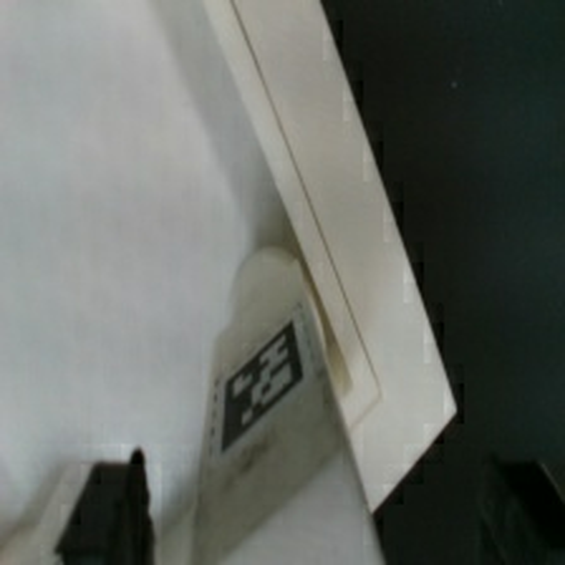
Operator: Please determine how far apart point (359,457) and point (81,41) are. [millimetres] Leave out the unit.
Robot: 124
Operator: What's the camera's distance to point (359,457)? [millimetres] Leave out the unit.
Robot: 140
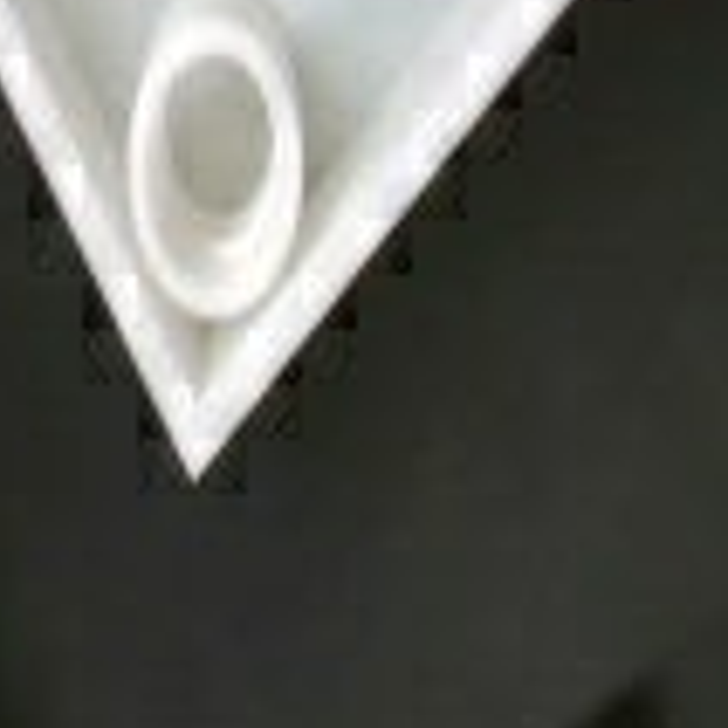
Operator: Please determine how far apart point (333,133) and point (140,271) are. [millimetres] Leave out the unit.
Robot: 46
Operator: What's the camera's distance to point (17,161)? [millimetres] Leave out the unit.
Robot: 225
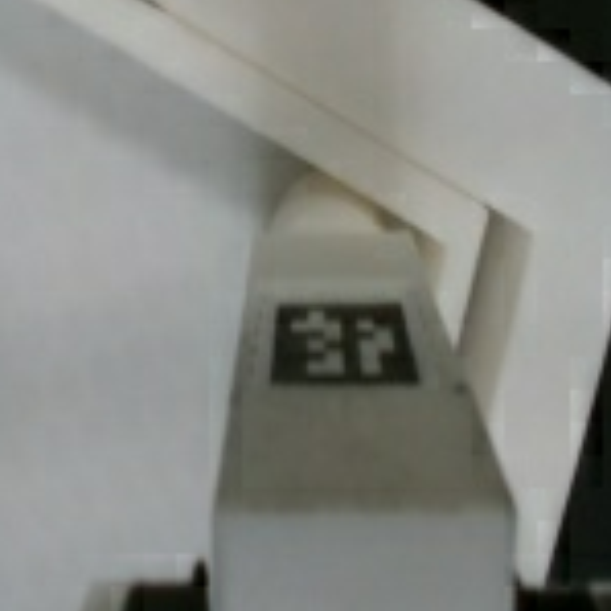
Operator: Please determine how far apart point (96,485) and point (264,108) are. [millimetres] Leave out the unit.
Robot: 79
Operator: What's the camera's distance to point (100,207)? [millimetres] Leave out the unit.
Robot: 160
